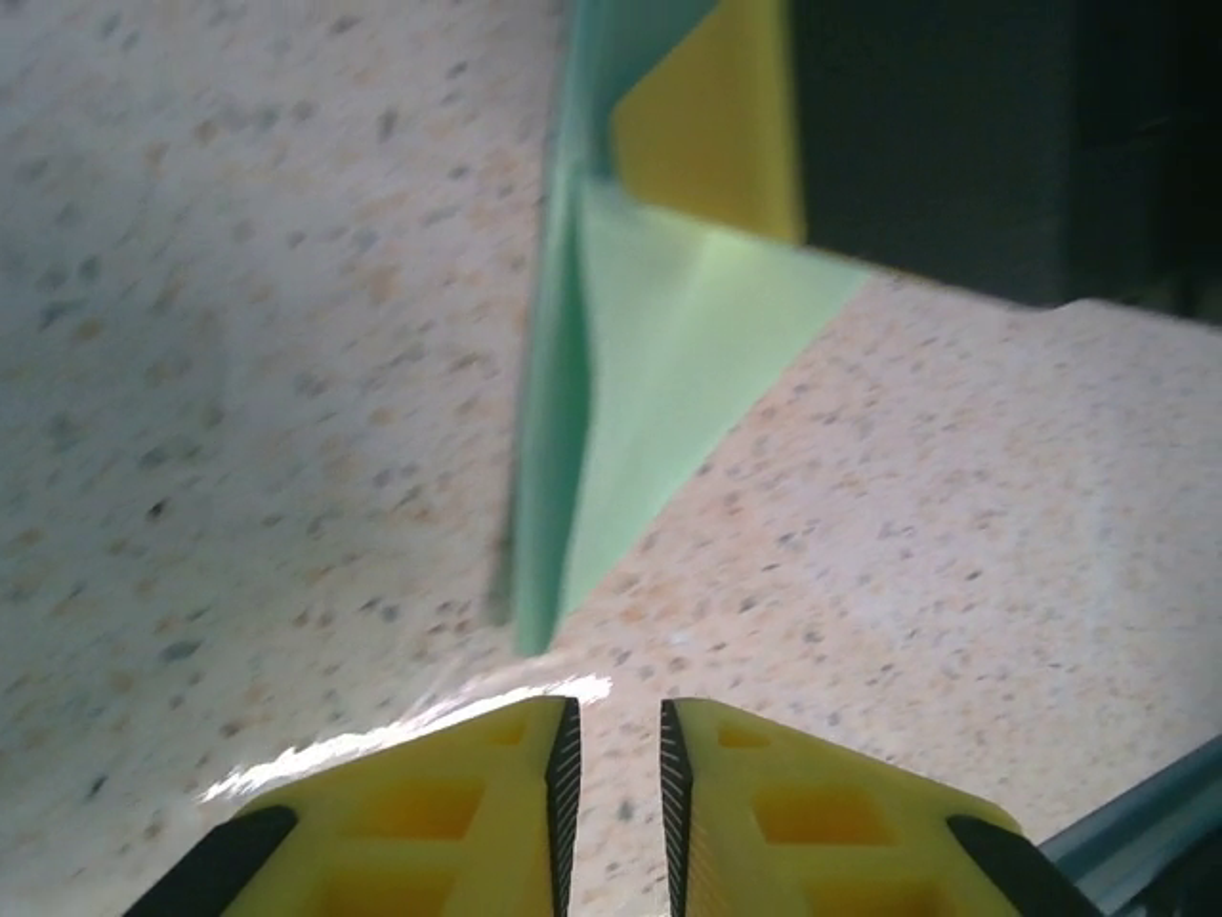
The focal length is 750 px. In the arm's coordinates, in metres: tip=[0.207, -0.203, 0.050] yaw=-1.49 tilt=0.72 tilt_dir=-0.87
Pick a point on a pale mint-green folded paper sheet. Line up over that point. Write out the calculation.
Pale mint-green folded paper sheet: at (659, 363)
Where the gripper would land: (478, 638)
Offset right in the picture: about 0.038 m
Offset up in the picture: about 0.048 m
Picture right, in the arm's axes = (cos(yaw), sin(yaw)) = (cos(-1.49), sin(-1.49)) = (0.081, -0.997)
Picture up, in the arm's axes = (-sin(yaw), cos(yaw)) = (0.997, 0.081)
Move = offset right * picture right + offset up * picture up = 0.038 * (0.081, -0.997) + 0.048 * (0.997, 0.081) = (0.051, -0.034) m
Target = tip + move = (0.207, -0.203) + (0.051, -0.034) = (0.258, -0.237) m
Length of the move = sqrt(0.051^2 + (-0.034)^2) = 0.061 m
Already lined up (within 0.02 m)? 0.061 >= 0.02, so no
